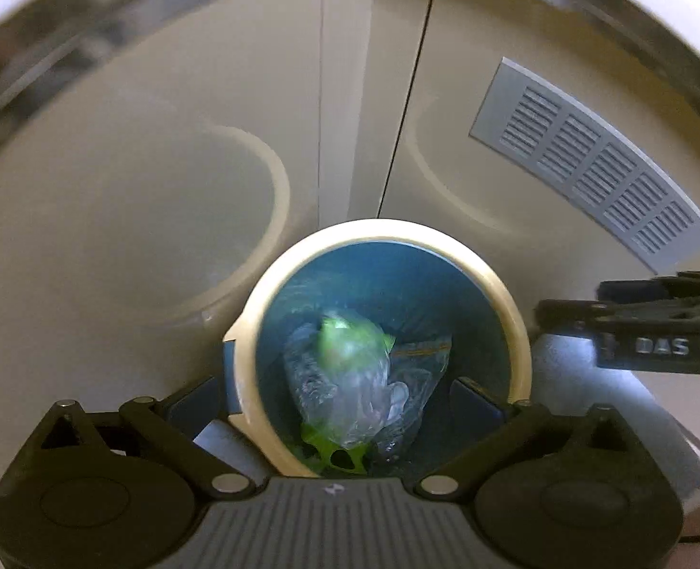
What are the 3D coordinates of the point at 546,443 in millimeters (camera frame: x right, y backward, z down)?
(54, -80, 43)

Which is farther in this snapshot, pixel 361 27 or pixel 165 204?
pixel 361 27

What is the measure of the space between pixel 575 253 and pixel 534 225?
0.05 m

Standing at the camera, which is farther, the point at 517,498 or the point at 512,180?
the point at 512,180

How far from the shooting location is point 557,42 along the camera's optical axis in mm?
160

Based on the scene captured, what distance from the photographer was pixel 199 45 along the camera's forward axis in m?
0.14

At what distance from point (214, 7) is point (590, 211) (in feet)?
0.99

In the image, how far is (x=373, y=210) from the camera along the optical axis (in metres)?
0.43

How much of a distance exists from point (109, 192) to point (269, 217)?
0.582 feet

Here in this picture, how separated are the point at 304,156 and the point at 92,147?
0.21m

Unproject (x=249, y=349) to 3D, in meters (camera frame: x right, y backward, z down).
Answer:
(-0.077, -0.264, 0.049)

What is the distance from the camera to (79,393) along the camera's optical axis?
0.600ft

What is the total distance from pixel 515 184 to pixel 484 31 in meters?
0.14

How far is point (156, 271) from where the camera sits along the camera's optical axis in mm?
213

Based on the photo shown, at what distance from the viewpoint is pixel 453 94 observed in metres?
0.24

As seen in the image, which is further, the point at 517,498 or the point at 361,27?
the point at 361,27

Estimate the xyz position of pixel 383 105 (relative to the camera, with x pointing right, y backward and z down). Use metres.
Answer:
(0.031, -0.293, -0.161)

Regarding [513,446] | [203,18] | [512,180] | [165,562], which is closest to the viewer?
[165,562]

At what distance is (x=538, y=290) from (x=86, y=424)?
16.11 inches

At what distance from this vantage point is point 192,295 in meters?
0.27

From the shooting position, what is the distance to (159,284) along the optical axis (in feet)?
0.73

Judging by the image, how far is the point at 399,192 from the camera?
1.242 feet

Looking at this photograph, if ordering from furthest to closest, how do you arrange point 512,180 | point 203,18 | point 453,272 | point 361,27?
point 453,272
point 512,180
point 361,27
point 203,18
